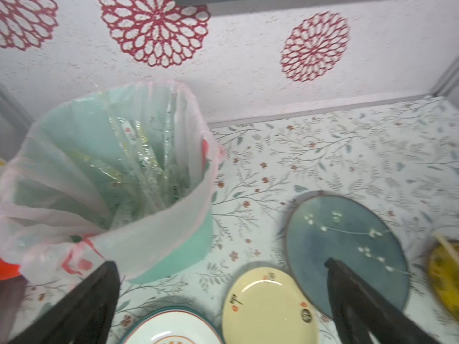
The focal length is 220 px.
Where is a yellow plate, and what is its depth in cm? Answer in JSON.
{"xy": [268, 314], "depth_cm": 36.3}
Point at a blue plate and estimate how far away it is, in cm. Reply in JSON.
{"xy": [334, 227], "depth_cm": 42.7}
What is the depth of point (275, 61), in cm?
53.5
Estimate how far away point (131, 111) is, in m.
0.329
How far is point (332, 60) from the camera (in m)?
0.558
